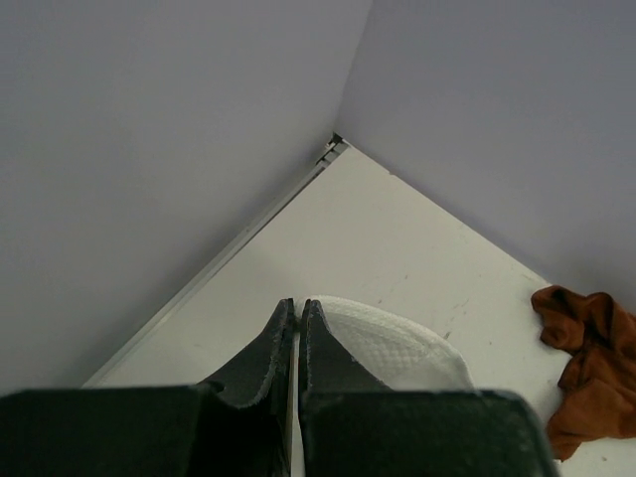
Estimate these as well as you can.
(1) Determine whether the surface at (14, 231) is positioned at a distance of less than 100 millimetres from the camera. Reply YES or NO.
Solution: NO
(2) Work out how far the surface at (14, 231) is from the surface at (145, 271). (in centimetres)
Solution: 19.4 centimetres or so.
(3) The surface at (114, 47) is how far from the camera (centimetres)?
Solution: It's roughly 23.7 centimetres from the lens.
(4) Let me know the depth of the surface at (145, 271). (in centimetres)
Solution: 44.7 centimetres, roughly.
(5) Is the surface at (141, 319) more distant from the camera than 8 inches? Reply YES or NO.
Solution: YES
